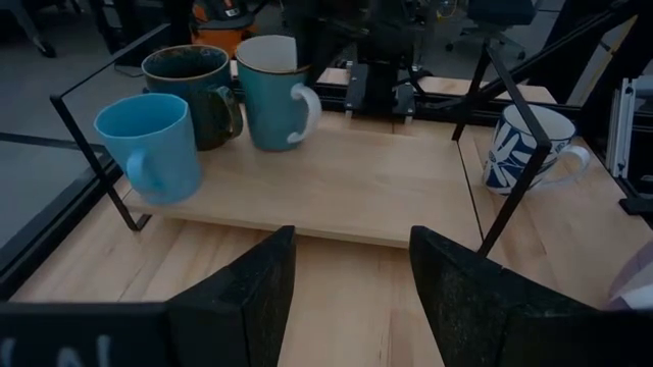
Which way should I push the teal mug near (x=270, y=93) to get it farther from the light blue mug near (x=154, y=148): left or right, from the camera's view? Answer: right
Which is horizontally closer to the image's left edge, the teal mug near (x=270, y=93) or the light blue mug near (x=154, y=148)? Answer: the light blue mug
